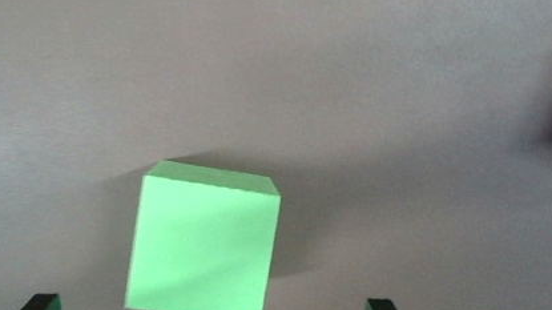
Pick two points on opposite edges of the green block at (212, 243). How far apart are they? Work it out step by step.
Real size ≈ 6.1 cm
Opposite edges: (136, 232), (271, 253)
Apparent size = sqrt((271 - 136)^2 + (253 - 232)^2) = 137 px
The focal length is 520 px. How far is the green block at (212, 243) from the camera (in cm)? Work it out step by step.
Depth = focal length * real size / apparent size = 520 * 6.1 / 137 = 23.2 cm
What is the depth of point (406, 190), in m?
0.293
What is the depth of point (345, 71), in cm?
28.8
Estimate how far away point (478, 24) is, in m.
0.290
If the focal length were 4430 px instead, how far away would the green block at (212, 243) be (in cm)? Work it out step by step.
Depth = focal length * real size / apparent size = 4430 * 6.1 / 137 = 197.2 cm
